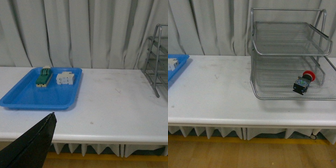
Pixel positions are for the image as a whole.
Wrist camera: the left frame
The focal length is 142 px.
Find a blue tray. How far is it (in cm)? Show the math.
Location: (27, 99)
Edges: (11, 88), (78, 88)
Size in the image = 78 - 11 = 67 px
True size ≈ 26.1 cm
Depth = focal length * true size / size in the image = 142 * 26.1 / 67 = 55.3 cm
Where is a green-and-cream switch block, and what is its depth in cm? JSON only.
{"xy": [44, 76], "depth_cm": 64.6}
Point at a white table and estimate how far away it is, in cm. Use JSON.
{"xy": [108, 104], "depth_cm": 52.7}
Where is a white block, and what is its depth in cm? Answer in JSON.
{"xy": [65, 77], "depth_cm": 62.0}
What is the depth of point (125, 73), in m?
0.747
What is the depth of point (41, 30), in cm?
67.1
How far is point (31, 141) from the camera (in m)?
0.071
